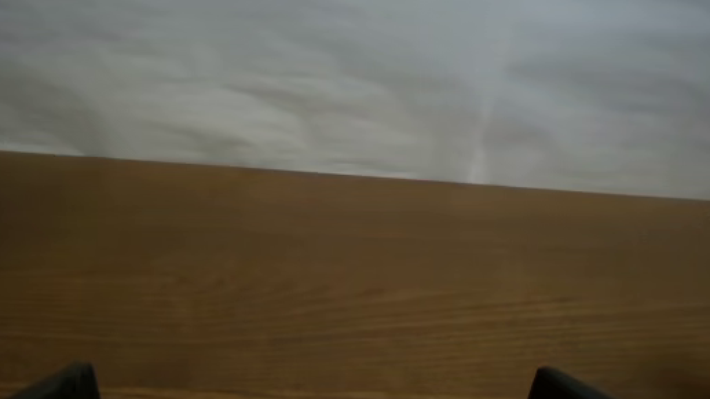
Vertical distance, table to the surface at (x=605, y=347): 0.00m
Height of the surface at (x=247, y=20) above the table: 0.20m
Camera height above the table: 0.26m
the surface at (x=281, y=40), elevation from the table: 0.18m
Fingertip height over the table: 0.18m
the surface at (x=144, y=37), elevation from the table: 0.17m
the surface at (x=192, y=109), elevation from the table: 0.08m
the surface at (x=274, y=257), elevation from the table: 0.00m
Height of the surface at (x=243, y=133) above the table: 0.05m
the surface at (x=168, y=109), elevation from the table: 0.08m
